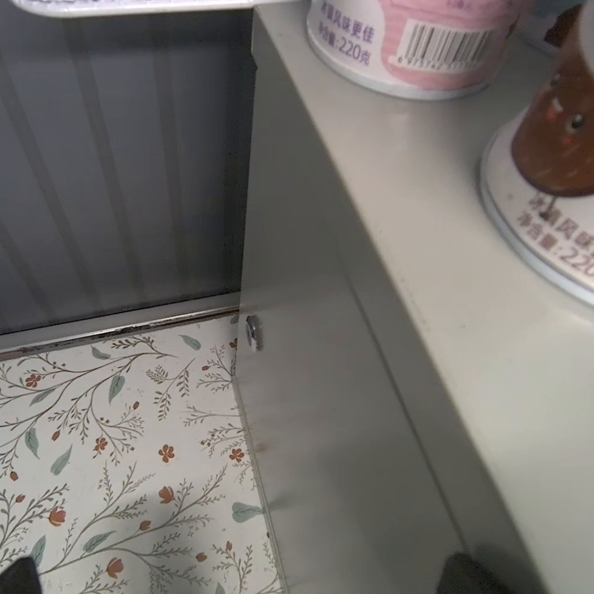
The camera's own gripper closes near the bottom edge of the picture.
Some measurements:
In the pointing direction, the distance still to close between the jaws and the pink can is 91 millimeters.
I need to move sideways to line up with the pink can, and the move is 57 millimeters right.
